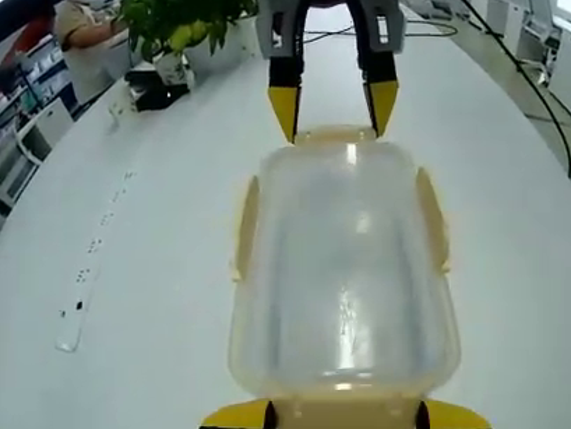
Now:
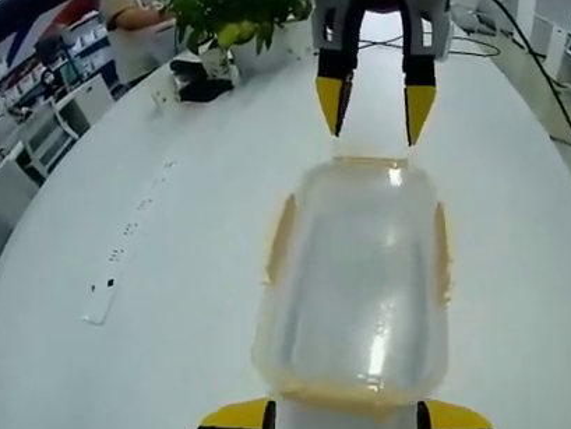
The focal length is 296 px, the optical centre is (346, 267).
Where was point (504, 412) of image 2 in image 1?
[511, 389]
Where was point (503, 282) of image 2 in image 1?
[489, 252]
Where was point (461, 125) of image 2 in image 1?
[425, 100]
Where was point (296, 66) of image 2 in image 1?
[250, 63]
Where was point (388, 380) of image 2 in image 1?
[385, 372]
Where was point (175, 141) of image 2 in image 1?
[134, 151]
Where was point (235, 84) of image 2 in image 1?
[191, 88]
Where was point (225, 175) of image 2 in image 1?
[185, 177]
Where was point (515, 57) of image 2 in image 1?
[473, 38]
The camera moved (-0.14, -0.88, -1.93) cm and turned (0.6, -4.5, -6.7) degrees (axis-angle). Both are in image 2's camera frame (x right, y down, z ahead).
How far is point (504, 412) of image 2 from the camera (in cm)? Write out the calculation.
In image 1: (511, 389)
Lens distortion: too large to triangulate
Depth by eye: about 18.6 cm
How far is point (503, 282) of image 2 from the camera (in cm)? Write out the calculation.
In image 1: (489, 252)
Lens distortion: too large to triangulate
Depth by eye: about 24.5 cm
